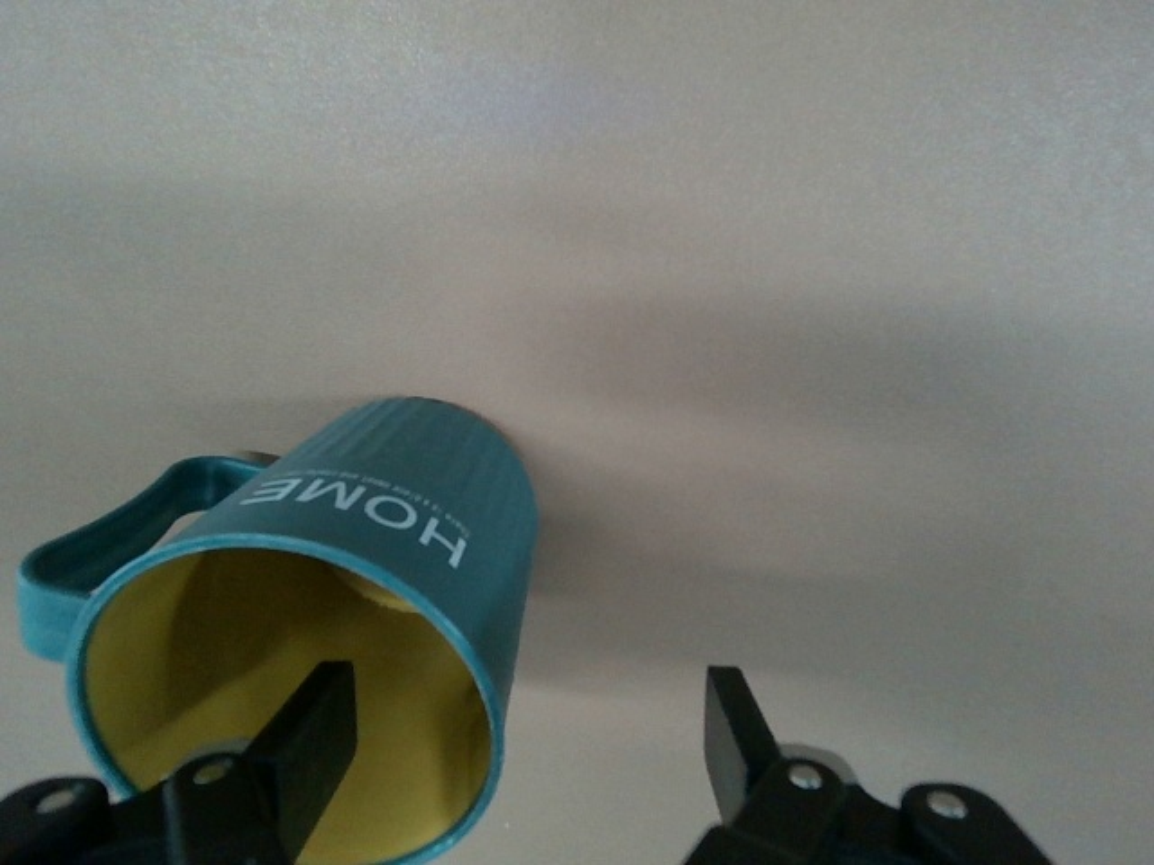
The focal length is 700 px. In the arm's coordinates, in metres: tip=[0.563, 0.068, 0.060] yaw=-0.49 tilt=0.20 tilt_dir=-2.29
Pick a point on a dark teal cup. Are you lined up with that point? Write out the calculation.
Dark teal cup: at (374, 548)
Where the gripper would land: (554, 560)
Error right in the image ≈ -0.025 m
Error up in the image ≈ 0.049 m
Image right, in the arm's axes = (cos(yaw), sin(yaw)) = (cos(-0.49), sin(-0.49)) = (0.882, -0.471)
Image up, in the arm's axes = (-sin(yaw), cos(yaw)) = (0.471, 0.882)
Move = error right × image right + error up × image up = -0.025 × (0.882, -0.471) + 0.049 × (0.471, 0.882) = (0.001, 0.055) m
Target = tip + move = (0.563, 0.068) + (0.001, 0.055) = (0.564, 0.123) m
Distance to move = √(0.001² + 0.055²) = 0.055 m
Lined up (within 0.02 m)? 0.055 ≥ 0.02, so no
